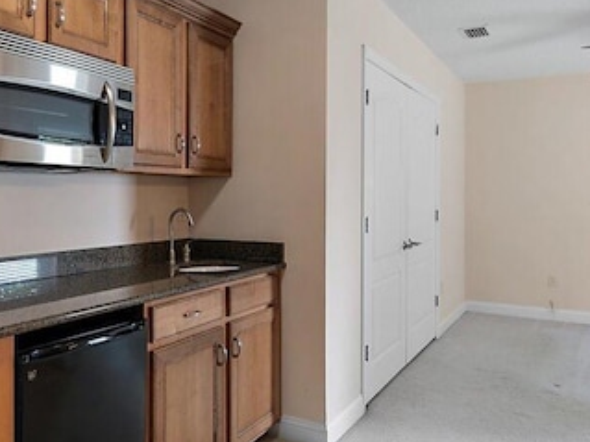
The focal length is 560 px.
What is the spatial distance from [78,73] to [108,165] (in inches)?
15.3

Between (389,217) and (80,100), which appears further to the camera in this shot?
(389,217)

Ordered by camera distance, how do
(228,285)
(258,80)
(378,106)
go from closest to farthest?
1. (228,285)
2. (258,80)
3. (378,106)

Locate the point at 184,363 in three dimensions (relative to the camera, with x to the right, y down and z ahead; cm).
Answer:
(-47, 58, 230)

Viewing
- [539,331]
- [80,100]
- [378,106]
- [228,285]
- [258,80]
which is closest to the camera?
[80,100]

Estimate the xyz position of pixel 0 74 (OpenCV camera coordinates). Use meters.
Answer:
(-1.00, -0.50, 1.78)

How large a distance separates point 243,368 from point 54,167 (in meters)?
1.29

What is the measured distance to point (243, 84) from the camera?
3.07m

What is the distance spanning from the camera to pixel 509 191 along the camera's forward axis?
20.1 ft

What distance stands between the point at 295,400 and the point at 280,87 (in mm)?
1669

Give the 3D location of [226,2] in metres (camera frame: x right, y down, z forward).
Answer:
(-0.40, -1.26, 3.09)

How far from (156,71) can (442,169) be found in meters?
3.51

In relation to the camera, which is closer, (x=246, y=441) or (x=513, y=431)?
(x=246, y=441)

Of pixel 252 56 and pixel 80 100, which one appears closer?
pixel 80 100

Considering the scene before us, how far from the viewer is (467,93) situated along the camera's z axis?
628 cm

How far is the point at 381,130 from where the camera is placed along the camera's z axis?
12.0 feet

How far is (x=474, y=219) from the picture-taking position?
631cm

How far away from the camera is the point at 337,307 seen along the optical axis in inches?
120

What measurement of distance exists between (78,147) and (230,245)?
1.18m

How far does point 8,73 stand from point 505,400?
11.1 ft

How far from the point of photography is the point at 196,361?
2.38 metres

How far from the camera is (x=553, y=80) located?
5.87 meters

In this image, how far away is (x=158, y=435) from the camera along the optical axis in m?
2.17
